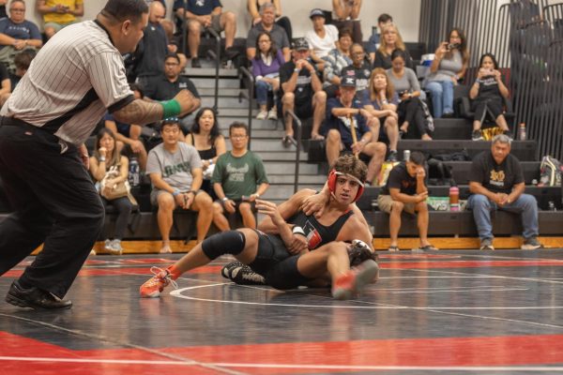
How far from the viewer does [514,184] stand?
13.8 m

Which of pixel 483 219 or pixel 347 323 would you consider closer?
pixel 347 323

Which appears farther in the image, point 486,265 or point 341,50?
point 341,50

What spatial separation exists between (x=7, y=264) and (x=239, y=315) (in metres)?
1.28

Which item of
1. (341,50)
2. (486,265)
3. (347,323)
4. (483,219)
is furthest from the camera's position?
(341,50)

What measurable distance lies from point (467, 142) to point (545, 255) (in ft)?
12.9

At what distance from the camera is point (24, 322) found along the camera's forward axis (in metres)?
5.17

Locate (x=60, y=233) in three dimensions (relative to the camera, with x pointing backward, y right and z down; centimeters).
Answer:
(-557, -111, 23)

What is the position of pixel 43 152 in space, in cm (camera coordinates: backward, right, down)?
(-547, -117, -17)

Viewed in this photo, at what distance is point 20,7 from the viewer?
14438 millimetres

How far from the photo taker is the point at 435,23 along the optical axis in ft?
60.4

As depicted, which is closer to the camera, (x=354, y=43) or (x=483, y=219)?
(x=483, y=219)

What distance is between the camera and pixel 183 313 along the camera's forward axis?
18.1ft

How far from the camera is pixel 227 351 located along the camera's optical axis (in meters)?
4.27

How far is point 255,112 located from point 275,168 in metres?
1.40

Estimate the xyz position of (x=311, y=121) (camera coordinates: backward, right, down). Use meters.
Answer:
(-15.10, 0.40, -0.90)

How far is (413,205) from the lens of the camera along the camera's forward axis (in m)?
13.2

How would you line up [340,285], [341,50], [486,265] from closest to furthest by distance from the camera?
[340,285] → [486,265] → [341,50]

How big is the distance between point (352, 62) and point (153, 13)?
2815 mm

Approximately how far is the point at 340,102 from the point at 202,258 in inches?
323

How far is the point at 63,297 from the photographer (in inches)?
230

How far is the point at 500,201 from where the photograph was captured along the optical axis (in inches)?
539

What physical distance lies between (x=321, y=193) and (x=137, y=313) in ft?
5.55
